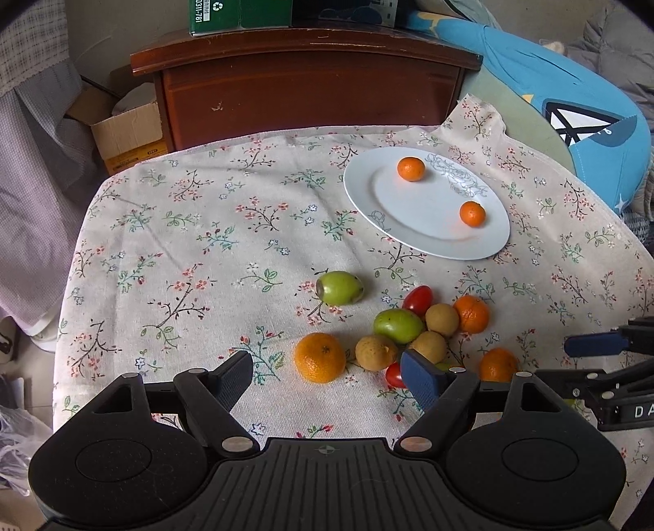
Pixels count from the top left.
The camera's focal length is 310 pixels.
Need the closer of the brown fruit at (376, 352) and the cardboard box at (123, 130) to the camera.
brown fruit
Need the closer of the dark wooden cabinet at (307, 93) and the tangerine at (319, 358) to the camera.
tangerine
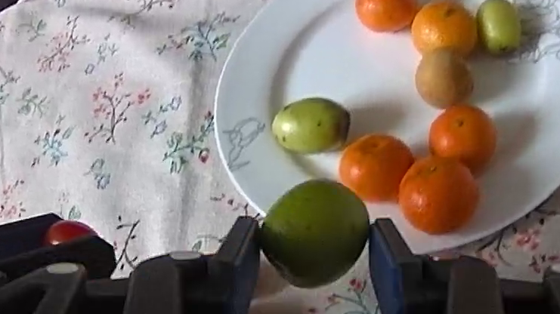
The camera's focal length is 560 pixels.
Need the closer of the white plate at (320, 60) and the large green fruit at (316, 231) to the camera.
large green fruit
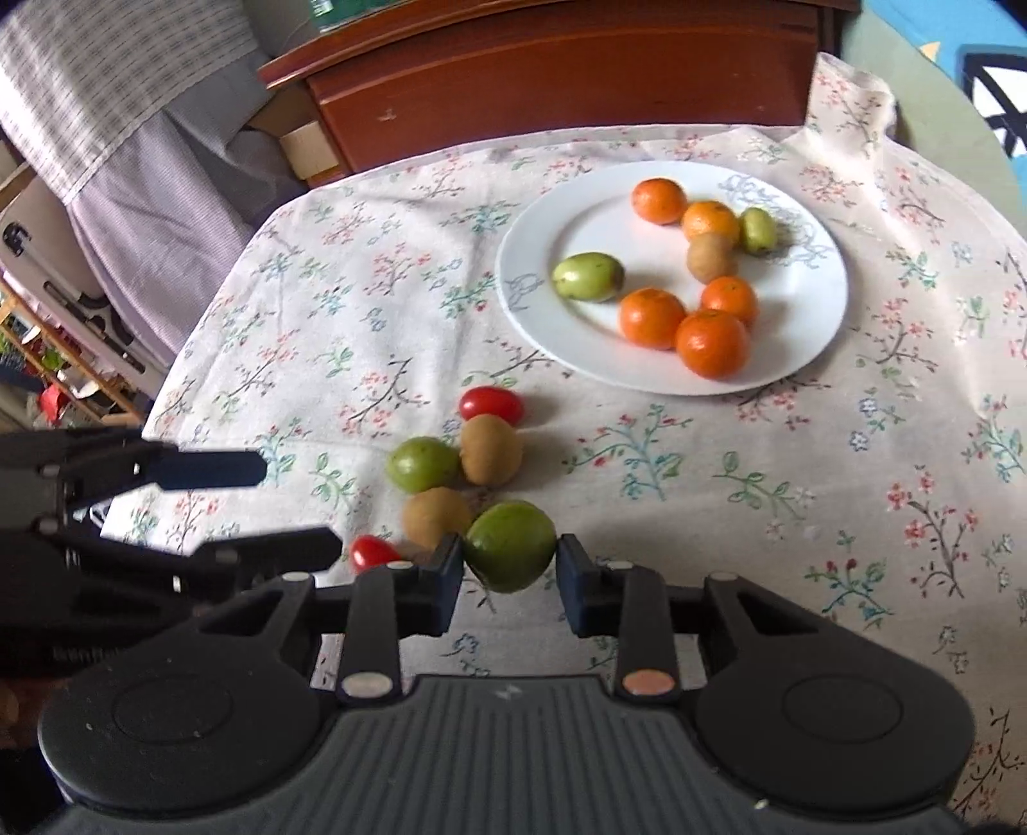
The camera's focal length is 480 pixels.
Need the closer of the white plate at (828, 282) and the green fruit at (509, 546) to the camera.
green fruit
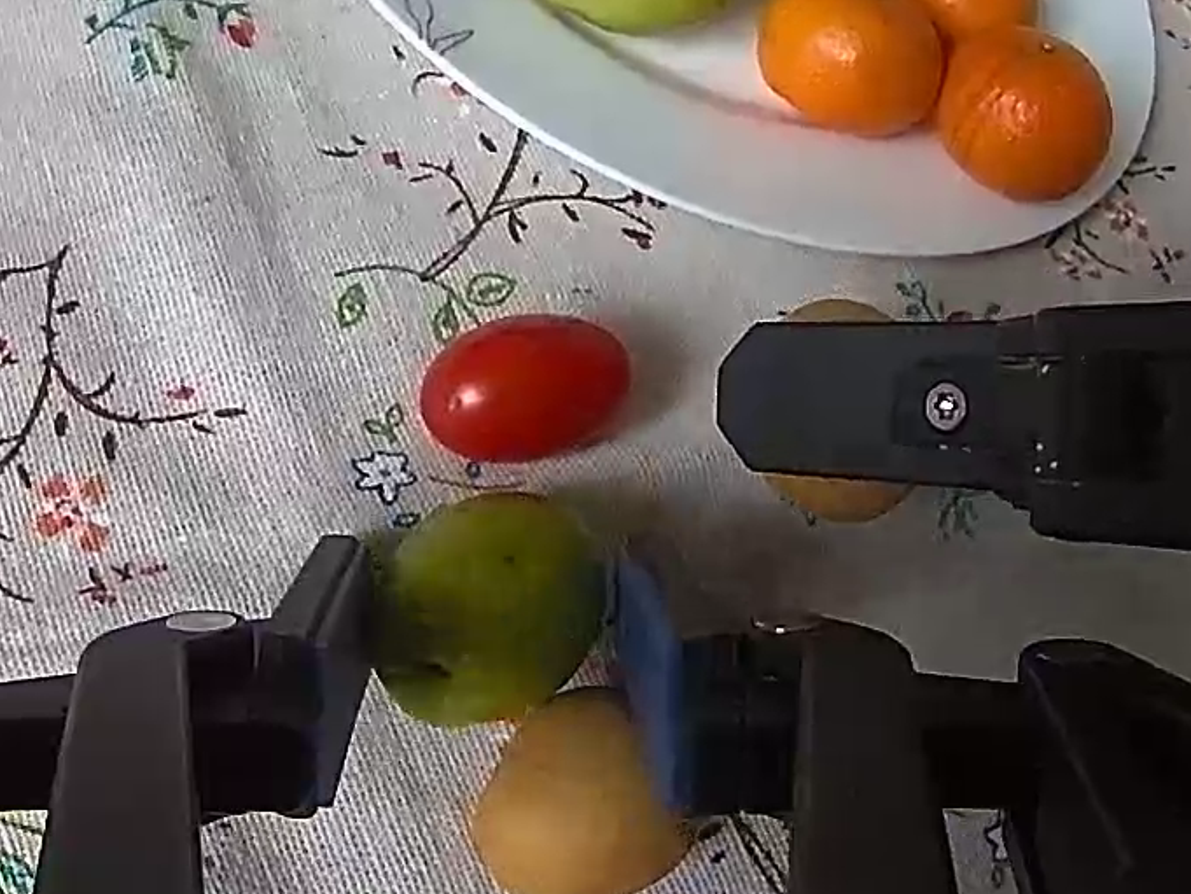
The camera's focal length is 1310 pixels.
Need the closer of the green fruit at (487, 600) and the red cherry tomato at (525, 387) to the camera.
green fruit
